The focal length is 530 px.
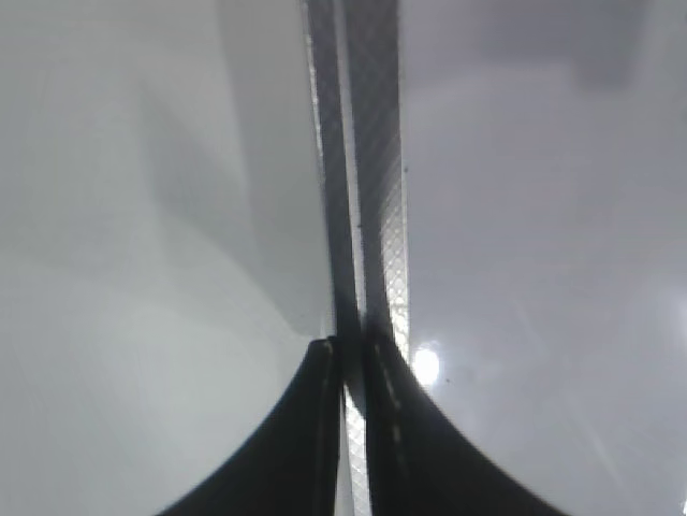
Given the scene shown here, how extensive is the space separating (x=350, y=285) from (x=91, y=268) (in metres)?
0.061

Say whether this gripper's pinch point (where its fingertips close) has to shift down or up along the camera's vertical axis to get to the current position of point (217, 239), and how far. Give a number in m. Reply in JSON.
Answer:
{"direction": "up", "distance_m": 0.036}

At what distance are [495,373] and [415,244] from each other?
48 millimetres

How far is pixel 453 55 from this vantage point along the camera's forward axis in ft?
0.357

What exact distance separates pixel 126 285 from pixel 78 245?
0.014 m

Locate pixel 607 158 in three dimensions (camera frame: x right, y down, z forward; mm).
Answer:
(61, -19, 123)

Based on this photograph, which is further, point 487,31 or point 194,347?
point 194,347

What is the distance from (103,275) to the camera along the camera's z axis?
0.126 metres

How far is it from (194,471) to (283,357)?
0.155 feet

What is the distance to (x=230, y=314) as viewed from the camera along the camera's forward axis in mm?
135

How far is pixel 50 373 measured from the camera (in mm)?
137

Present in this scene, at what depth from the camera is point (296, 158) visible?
11.7 cm

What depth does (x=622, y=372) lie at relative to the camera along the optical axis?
0.152m

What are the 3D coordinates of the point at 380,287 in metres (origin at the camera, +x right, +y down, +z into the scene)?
(0.009, 0.011, 0.126)

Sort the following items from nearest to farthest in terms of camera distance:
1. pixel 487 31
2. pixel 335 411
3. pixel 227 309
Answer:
1. pixel 335 411
2. pixel 487 31
3. pixel 227 309

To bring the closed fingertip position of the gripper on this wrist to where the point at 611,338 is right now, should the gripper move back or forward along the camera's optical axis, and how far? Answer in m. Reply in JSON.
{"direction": "forward", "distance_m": 0.026}

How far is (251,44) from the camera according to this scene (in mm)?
102

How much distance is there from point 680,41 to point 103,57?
0.117 m

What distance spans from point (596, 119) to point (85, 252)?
4.73 inches

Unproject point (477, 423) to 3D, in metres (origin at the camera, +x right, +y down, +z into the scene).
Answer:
(0.039, 0.053, 0.156)

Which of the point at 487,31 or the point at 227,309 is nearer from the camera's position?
the point at 487,31

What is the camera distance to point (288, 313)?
0.136 meters

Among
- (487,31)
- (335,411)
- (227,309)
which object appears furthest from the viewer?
(227,309)

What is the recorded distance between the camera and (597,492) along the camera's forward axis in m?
0.174

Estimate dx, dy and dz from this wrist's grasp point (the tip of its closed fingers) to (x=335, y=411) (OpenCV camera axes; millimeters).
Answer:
(-4, -8, -34)

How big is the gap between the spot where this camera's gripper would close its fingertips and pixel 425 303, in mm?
31

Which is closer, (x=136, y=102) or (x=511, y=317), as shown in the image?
(x=136, y=102)
